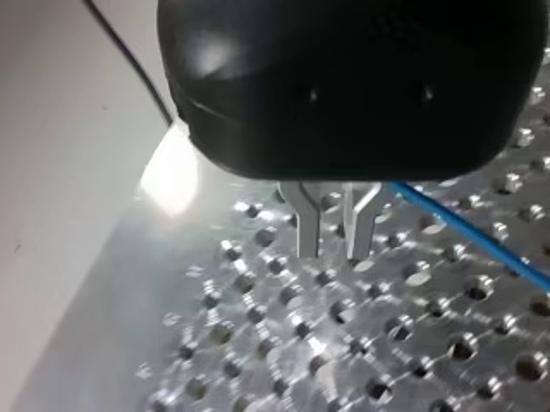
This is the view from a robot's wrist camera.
Question: Find the distance between the surface at (172,311) and the surface at (432,263).
Answer: In the real scene, the surface at (172,311) and the surface at (432,263) are separated by 10.1 centimetres, point to point.

Question: Tell me how far it is between the surface at (492,333) and the surface at (490,327).
Answer: The straight-line distance between the surface at (492,333) and the surface at (490,327) is 0.2 centimetres.

Question: Give the depth of the surface at (525,381) relative to the camera.
Answer: The image puts the surface at (525,381) at a depth of 15.1 centimetres.

Question: How far away from the viewer does the surface at (432,263) sit?
Answer: The z-distance from the camera to the surface at (432,263) is 17.9 centimetres.

Question: How far from the surface at (184,222) is the surface at (30,376)?
Answer: Taking depth into account, the surface at (30,376) and the surface at (184,222) are 8.9 centimetres apart.

